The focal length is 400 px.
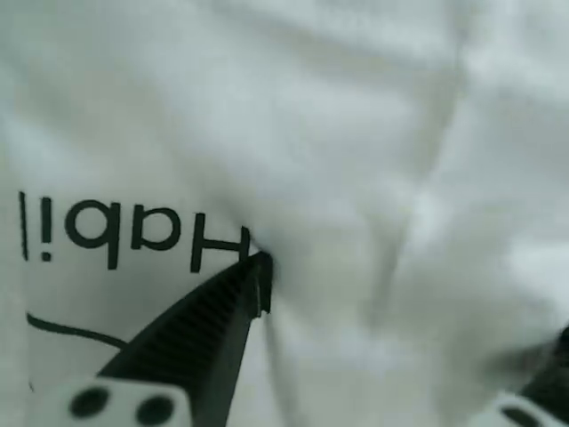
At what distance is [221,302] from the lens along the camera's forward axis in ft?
0.389

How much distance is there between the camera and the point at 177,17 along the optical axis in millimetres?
114

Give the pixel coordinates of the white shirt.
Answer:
[311, 133]

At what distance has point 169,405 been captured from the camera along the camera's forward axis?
0.263ft

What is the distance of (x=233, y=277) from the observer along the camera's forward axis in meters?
0.129
